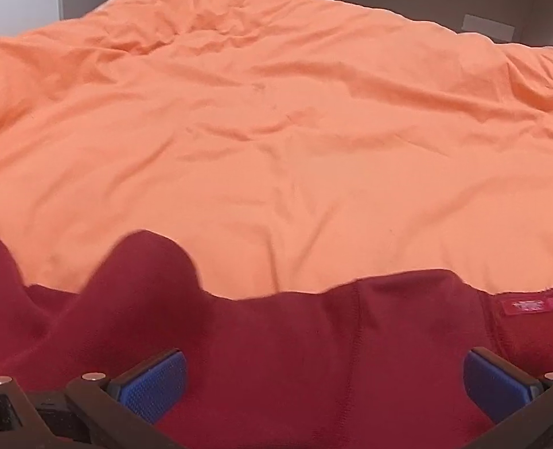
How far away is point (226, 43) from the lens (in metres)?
0.830

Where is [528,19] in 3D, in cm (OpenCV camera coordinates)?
(111.4, -97.0, 156.1)

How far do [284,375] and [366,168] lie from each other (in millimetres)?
284

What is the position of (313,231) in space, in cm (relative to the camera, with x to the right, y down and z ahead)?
(3.3, 0.6, 38.0)

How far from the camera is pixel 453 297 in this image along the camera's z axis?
0.948 feet

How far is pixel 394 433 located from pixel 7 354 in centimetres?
25.8

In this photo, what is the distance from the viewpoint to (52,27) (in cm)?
65.0

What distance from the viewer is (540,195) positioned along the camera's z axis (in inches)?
17.44

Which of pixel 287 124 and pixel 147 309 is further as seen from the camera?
pixel 287 124

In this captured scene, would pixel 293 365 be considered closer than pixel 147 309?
No

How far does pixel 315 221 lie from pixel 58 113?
41.6cm

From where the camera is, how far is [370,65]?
697 millimetres

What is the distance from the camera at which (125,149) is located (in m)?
0.471

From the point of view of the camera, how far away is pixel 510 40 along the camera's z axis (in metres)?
1.711

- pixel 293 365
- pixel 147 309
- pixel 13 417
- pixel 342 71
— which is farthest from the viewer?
pixel 342 71

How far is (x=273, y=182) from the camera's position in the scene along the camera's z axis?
44.6 centimetres

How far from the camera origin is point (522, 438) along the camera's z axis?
6.2cm

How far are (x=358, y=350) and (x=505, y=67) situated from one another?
590 mm

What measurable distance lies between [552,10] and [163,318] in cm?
181.8

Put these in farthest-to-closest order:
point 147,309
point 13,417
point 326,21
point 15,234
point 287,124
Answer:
point 326,21, point 287,124, point 15,234, point 147,309, point 13,417

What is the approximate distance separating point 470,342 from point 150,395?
225 mm

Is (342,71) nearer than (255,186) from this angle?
No

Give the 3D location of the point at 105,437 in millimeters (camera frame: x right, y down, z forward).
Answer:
(-34, 40, 72)
